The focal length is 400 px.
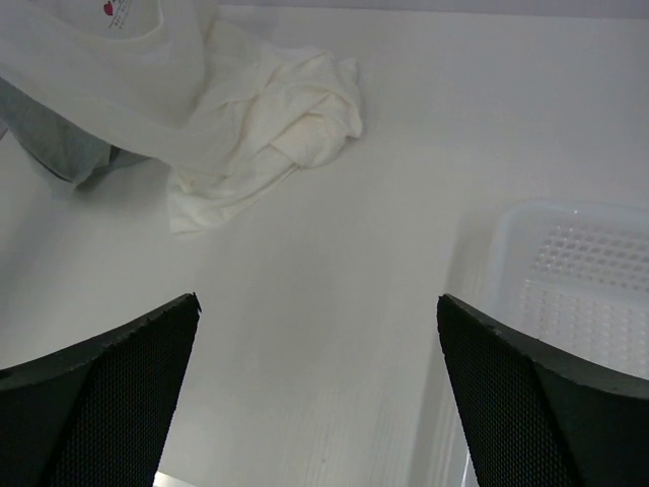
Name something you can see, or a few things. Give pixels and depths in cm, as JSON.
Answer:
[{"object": "white perforated tray", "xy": [568, 274], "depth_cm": 39.6}]

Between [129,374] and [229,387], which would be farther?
[229,387]

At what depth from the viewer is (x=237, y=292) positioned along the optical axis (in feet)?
1.552

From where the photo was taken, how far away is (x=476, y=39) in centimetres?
57.7

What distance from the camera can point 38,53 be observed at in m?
0.278

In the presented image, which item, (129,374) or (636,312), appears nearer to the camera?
(129,374)

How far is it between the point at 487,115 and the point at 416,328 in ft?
0.988

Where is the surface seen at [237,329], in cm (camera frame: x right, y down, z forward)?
(-9.9, 9.4, 45.5)

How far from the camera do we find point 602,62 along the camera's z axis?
0.526 metres

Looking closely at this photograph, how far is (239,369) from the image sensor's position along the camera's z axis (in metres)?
0.436

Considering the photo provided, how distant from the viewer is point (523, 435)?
86 millimetres

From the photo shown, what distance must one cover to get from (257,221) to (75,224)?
0.882ft

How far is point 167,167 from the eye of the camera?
1.866ft

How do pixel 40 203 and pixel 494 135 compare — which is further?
pixel 40 203

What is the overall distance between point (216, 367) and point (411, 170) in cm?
33.2

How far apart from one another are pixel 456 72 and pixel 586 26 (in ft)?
0.637

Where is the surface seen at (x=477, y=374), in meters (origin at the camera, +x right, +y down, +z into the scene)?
(0.043, 0.036, 0.112)

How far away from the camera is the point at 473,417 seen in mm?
115
